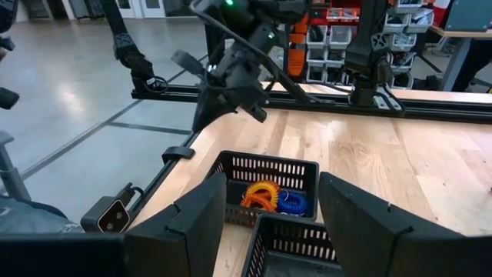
By how much, and which way, is the black tray @ <247, 168> off to the side of the gripper, in m?
=> left by 0.011
In this picture, how far from the camera is the black tray @ <247, 168>, in m? Digits only.
=> 0.413
